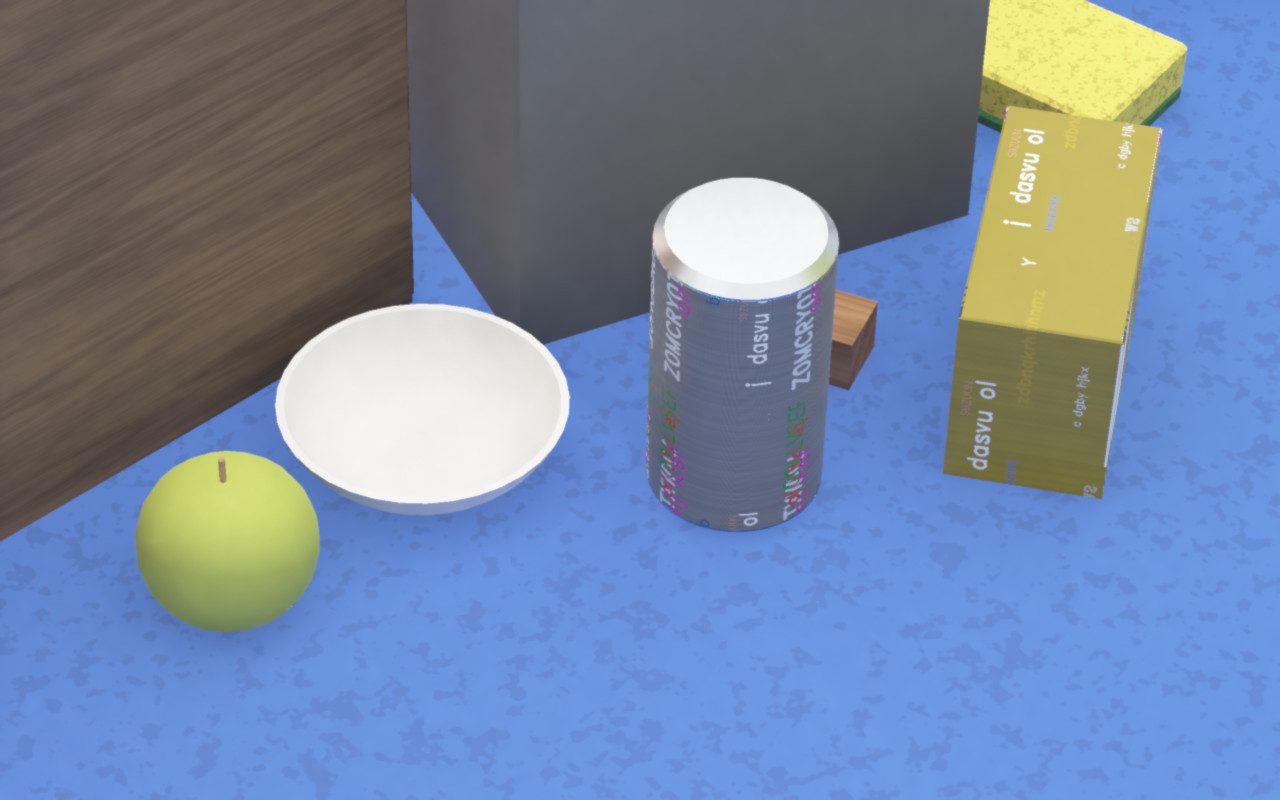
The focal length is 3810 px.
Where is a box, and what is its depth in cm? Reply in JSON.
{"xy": [1051, 302], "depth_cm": 138.8}
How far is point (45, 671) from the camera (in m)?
1.35
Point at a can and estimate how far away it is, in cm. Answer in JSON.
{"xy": [739, 353], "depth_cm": 134.5}
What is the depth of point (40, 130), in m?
1.30
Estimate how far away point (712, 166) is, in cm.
146.4
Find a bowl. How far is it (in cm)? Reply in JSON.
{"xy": [422, 407], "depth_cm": 145.1}
